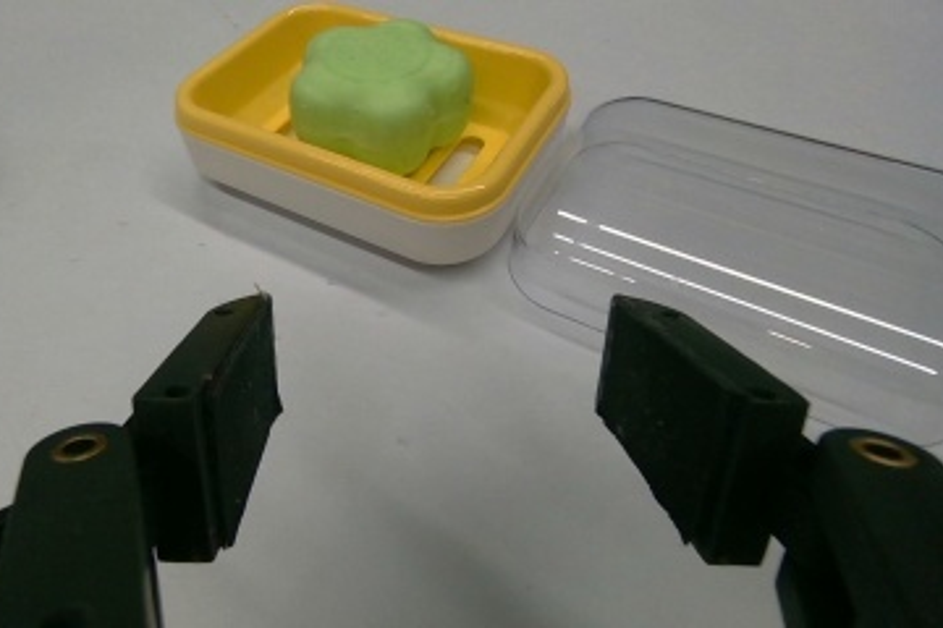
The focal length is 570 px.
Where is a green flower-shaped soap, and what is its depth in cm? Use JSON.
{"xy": [381, 90], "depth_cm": 18.5}
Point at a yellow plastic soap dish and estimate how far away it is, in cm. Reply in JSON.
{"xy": [433, 215], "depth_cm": 17.0}
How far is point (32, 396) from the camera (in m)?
0.176
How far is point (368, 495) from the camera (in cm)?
15.1
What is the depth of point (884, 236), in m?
0.192
